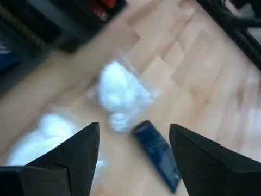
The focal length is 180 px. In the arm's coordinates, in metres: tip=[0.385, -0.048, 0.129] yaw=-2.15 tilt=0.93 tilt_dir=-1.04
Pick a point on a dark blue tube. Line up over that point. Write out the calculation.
Dark blue tube: pixel (157, 155)
Spot straight below the gripper: (75, 155)
Gap right in the picture ≈ 0.101 m
Gap up in the picture ≈ 0.004 m
Picture right, in the arm's axes = (cos(yaw), sin(yaw)) = (cos(-2.15), sin(-2.15)) = (-0.547, -0.837)
Picture up, in the arm's axes = (-sin(yaw), cos(yaw)) = (0.837, -0.547)
Move = gap right * picture right + gap up * picture up = 0.101 * (-0.547, -0.837) + 0.004 * (0.837, -0.547) = (-0.052, -0.087) m
New position = tip + move = (0.385, -0.048) + (-0.052, -0.087) = (0.333, -0.135) m
Length of the move = sqrt((-0.052)^2 + (-0.087)^2) = 0.101 m
Lined up before moving (within 0.02 m)? 0.101 >= 0.02, so no
